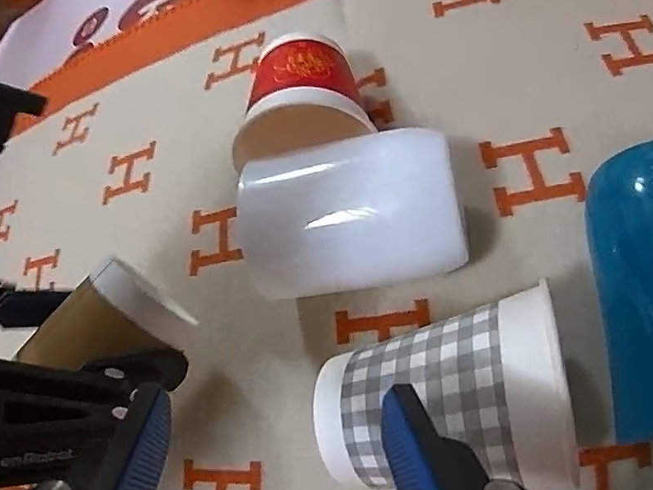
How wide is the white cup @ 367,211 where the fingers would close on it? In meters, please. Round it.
0.06
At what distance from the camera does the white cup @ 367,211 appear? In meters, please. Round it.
0.19
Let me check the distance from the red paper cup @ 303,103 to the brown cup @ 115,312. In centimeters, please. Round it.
12
